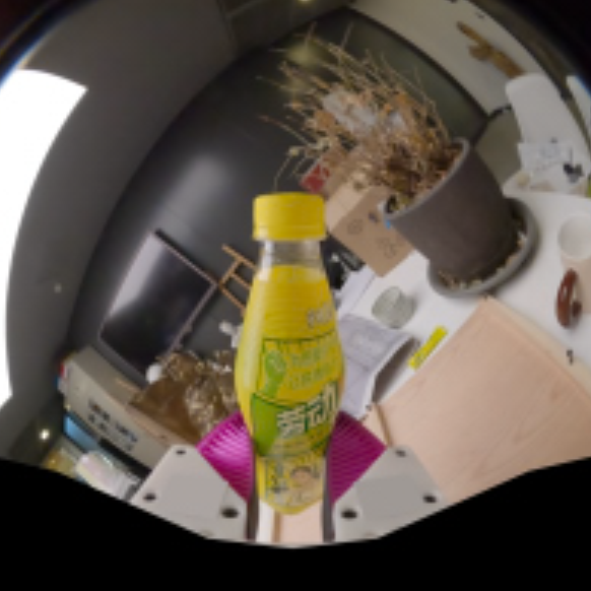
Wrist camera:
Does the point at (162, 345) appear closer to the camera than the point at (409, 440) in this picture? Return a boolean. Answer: false
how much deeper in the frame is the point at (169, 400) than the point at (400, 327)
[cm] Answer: about 16 centimetres
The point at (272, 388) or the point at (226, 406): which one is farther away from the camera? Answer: the point at (226, 406)
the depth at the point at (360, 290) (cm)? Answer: about 85 centimetres
